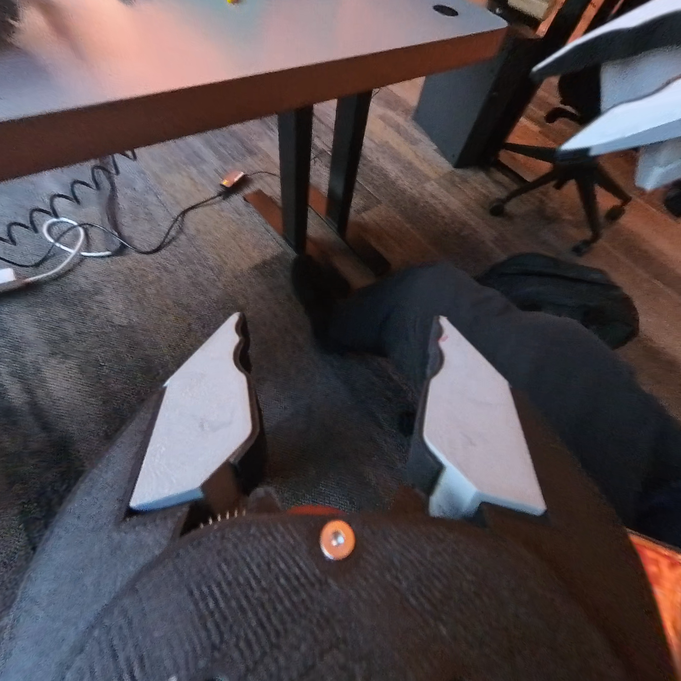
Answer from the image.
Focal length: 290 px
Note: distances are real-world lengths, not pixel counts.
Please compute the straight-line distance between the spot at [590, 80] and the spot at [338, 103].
roughly 1.081 meters

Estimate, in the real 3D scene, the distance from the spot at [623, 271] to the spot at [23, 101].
roughly 1.772 meters

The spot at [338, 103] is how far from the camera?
roughly 0.760 meters

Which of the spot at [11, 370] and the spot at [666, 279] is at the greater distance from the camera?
the spot at [666, 279]

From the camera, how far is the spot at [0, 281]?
roughly 0.788 meters

